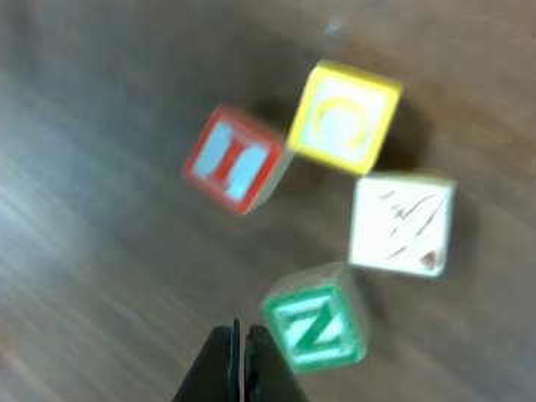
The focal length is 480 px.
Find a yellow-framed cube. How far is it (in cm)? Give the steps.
Position in the image: (350, 97)
Edges: (328, 163), (359, 71)
Size in the image = √((359 − 328)² + (163 − 71)²) = 97 px
Actual size ≈ 3.2 cm
Depth = focal length × actual size ÷ size in the image = 480 × 3.2 ÷ 97 = 15.8 cm
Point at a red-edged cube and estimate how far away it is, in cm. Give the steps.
Position in the image: (240, 158)
Edges: (216, 197), (259, 124)
Size in the image = √((259 − 216)² + (197 − 124)²) = 85 px
Actual size ≈ 3.1 cm
Depth = focal length × actual size ÷ size in the image = 480 × 3.1 ÷ 85 = 17.5 cm
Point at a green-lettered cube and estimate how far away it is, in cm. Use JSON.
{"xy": [313, 305], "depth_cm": 17.3}
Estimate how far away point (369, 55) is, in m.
0.186
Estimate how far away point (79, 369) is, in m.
0.249
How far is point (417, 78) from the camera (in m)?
0.181
